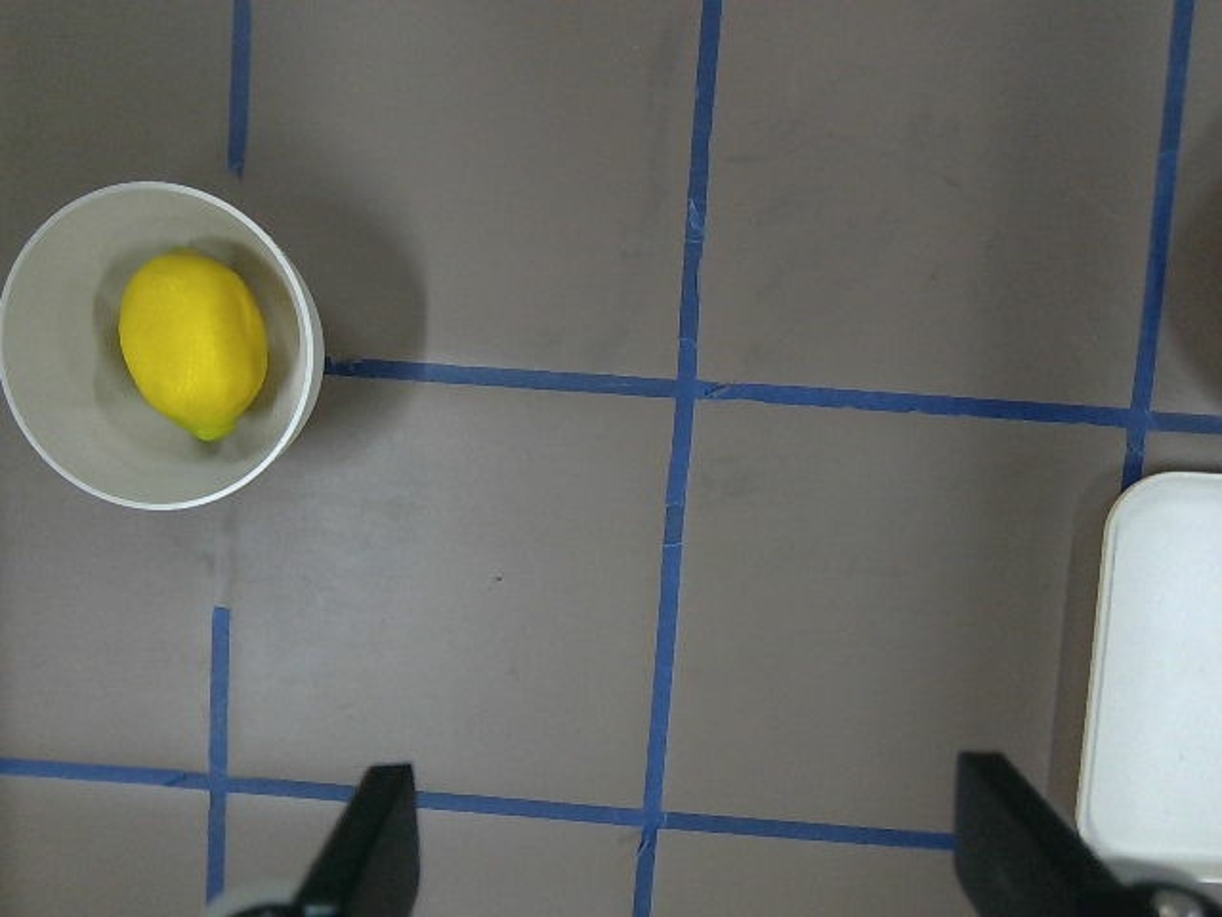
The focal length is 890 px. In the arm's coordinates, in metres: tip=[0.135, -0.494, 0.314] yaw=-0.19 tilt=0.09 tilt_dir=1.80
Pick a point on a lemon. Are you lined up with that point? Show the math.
Lemon: at (193, 335)
Where the gripper would land: (660, 546)
Error right in the picture ≈ -0.219 m
Error up in the picture ≈ 0.112 m
Picture right, in the arm's axes = (cos(yaw), sin(yaw)) = (cos(-0.19), sin(-0.19)) = (0.982, -0.189)
Picture up, in the arm's axes = (-sin(yaw), cos(yaw)) = (0.189, 0.982)
Move = error right × picture right + error up × picture up = -0.219 × (0.982, -0.189) + 0.112 × (0.189, 0.982) = (-0.194, 0.151) m
Target = tip + move = (0.135, -0.494) + (-0.194, 0.151) = (-0.059, -0.343) m
Length of the move = √((-0.194)² + 0.151²) = 0.246 m
Lined up (within 0.02 m)? 0.246 ≥ 0.02, so no
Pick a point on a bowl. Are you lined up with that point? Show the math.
Bowl: at (79, 405)
Where the gripper would land: (660, 546)
Error right in the picture ≈ -0.288 m
Error up in the picture ≈ 0.080 m
Picture right, in the arm's axes = (cos(yaw), sin(yaw)) = (cos(-0.19), sin(-0.19)) = (0.982, -0.189)
Picture up, in the arm's axes = (-sin(yaw), cos(yaw)) = (0.189, 0.982)
Move = error right × picture right + error up × picture up = -0.288 × (0.982, -0.189) + 0.080 × (0.189, 0.982) = (-0.268, 0.133) m
Target = tip + move = (0.135, -0.494) + (-0.268, 0.133) = (-0.133, -0.361) m
Length of the move = √((-0.268)² + 0.133²) = 0.299 m
Lined up (within 0.02 m)? 0.299 ≥ 0.02, so no
